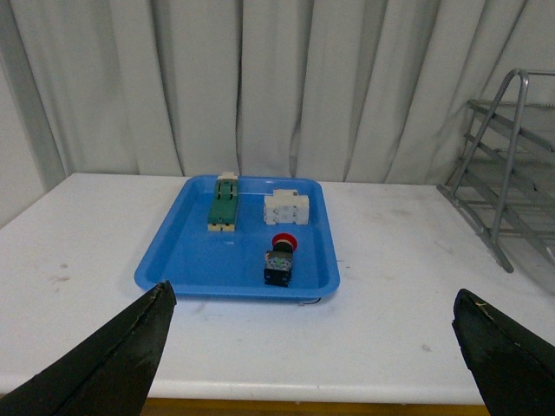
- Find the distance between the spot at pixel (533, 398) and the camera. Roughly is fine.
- 7cm
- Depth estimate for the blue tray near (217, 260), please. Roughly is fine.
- 52cm
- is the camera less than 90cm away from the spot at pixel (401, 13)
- yep
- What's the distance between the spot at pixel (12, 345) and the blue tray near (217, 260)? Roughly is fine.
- 26cm
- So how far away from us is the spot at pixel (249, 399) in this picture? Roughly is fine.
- 35cm
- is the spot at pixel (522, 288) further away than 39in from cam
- nope
